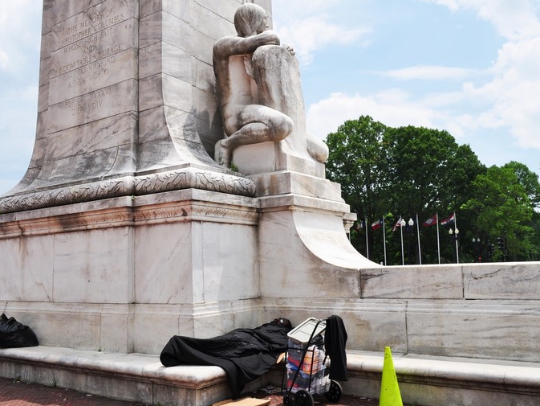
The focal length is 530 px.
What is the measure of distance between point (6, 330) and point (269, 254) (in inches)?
165

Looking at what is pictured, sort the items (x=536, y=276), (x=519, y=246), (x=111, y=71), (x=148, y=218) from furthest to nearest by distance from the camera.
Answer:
1. (x=519, y=246)
2. (x=111, y=71)
3. (x=148, y=218)
4. (x=536, y=276)

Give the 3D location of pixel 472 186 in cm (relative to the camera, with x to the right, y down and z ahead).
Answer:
(1608, -133, 4185)

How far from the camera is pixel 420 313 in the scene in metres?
6.52

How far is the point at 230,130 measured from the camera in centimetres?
901

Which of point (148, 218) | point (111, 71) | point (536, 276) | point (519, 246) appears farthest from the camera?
point (519, 246)

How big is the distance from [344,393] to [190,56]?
605cm

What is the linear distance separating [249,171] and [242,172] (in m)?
0.14

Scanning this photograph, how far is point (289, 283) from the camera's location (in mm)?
7719

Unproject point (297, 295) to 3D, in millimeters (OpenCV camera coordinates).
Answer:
(396, 1338, 7604)

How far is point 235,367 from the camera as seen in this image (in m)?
6.22

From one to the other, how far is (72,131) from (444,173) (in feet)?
115

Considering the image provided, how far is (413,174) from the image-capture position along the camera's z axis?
39.6 meters

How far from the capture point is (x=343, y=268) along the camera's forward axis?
723cm

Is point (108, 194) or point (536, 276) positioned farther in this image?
point (108, 194)

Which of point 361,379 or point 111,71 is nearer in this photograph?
point 361,379

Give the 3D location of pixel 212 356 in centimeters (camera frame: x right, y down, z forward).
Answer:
(-70, 186, 637)

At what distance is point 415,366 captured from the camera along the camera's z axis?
18.9 feet

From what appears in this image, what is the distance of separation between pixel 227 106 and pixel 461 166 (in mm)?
35655

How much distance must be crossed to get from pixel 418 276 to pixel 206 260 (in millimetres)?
2788

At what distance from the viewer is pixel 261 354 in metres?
6.59

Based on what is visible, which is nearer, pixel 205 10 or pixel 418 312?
pixel 418 312

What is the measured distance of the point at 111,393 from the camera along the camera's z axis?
6.57 m
